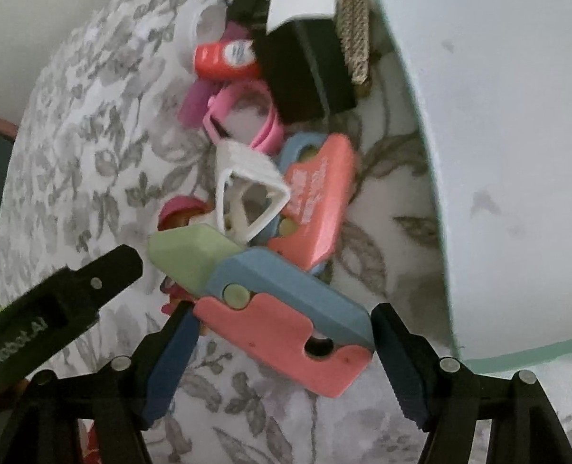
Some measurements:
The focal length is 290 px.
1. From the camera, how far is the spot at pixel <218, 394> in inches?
6.3
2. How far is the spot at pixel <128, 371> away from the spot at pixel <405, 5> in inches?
9.1
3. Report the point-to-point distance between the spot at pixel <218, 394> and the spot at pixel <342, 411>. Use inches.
3.0
